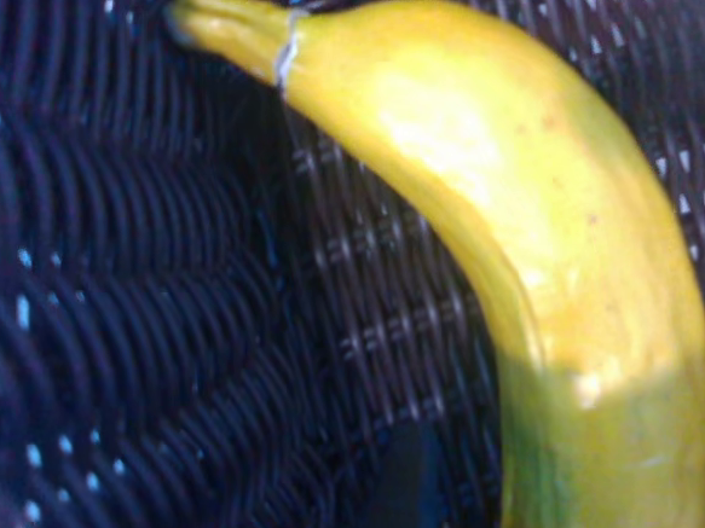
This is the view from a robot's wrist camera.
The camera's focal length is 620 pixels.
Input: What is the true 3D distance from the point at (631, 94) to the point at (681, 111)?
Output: 1.2 centimetres
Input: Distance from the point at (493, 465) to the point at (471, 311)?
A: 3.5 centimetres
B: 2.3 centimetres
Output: A
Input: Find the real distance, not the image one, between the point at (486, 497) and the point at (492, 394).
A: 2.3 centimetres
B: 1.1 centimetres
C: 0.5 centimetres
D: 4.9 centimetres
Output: A
